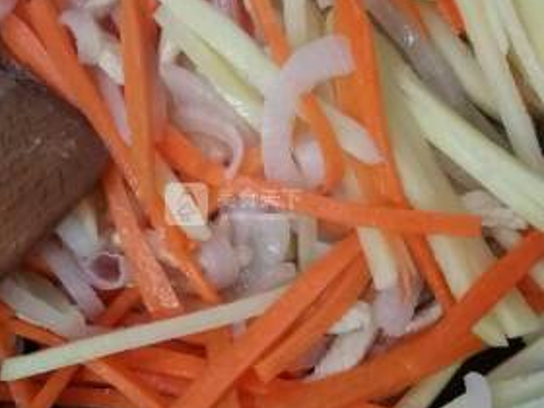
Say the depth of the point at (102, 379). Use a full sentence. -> In this image, the depth of the point at (102, 379) is roughly 57.5 centimeters.
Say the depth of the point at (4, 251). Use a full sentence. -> In this image, the depth of the point at (4, 251) is roughly 54.8 centimeters.
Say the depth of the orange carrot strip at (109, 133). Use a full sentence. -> In this image, the depth of the orange carrot strip at (109, 133) is roughly 56.8 centimeters.
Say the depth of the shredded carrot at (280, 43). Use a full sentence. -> In this image, the depth of the shredded carrot at (280, 43) is roughly 57.1 centimeters.
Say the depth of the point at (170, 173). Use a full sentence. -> In this image, the depth of the point at (170, 173) is roughly 56.9 centimeters.
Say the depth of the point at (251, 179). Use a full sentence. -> In this image, the depth of the point at (251, 179) is roughly 56.8 centimeters.
